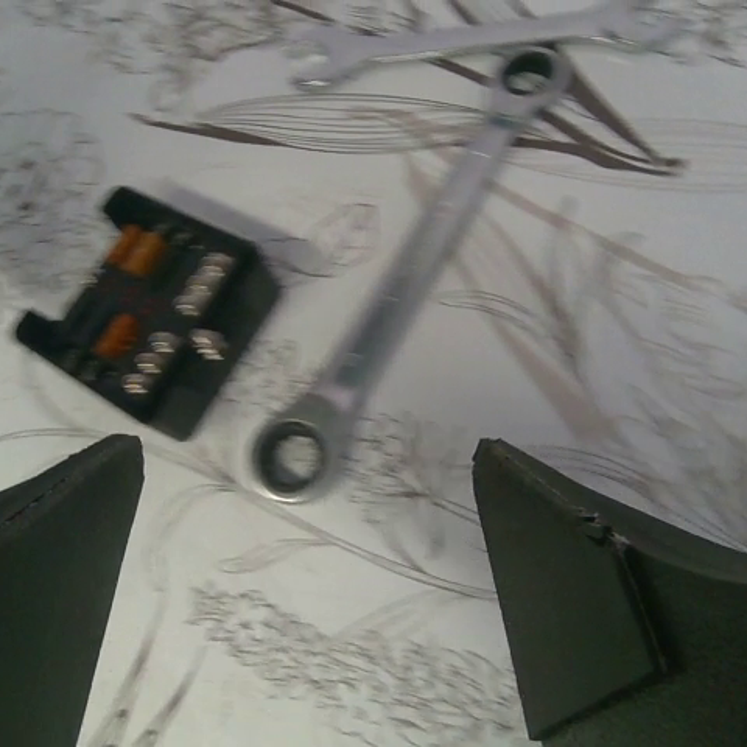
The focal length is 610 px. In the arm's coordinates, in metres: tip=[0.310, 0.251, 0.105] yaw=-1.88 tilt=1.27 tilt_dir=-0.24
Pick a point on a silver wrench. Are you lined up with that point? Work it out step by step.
Silver wrench: pixel (316, 427)
Going straight down, the gripper lands at: (357, 514)
Offset right in the picture ≈ -0.013 m
Offset up in the picture ≈ 0.033 m
Picture right, in the arm's axes = (cos(yaw), sin(yaw)) = (cos(-1.88), sin(-1.88)) = (-0.304, -0.953)
Picture up, in the arm's axes = (-sin(yaw), cos(yaw)) = (0.953, -0.304)
Move = offset right × picture right + offset up × picture up = -0.013 × (-0.304, -0.953) + 0.033 × (0.953, -0.304) = (0.035, 0.002) m
Goal = tip + move = (0.310, 0.251) + (0.035, 0.002) = (0.345, 0.253) m
Distance to move = √(0.035² + 0.002²) = 0.035 m
Lined up (within 0.02 m)? 0.035 ≥ 0.02, so no
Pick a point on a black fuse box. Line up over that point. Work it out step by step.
Black fuse box: pixel (161, 326)
Going straight down, the gripper lands at: (357, 514)
Offset right in the picture ≈ -0.076 m
Offset up in the picture ≈ 0.077 m
Picture right, in the arm's axes = (cos(yaw), sin(yaw)) = (cos(-1.88), sin(-1.88)) = (-0.304, -0.953)
Picture up, in the arm's axes = (-sin(yaw), cos(yaw)) = (0.953, -0.304)
Move = offset right × picture right + offset up × picture up = -0.076 × (-0.304, -0.953) + 0.077 × (0.953, -0.304) = (0.096, 0.049) m
Goal = tip + move = (0.310, 0.251) + (0.096, 0.049) = (0.406, 0.300) m
Distance to move = √(0.096² + 0.049²) = 0.108 m
Lined up already (within 0.02 m)? 0.108 ≥ 0.02, so no
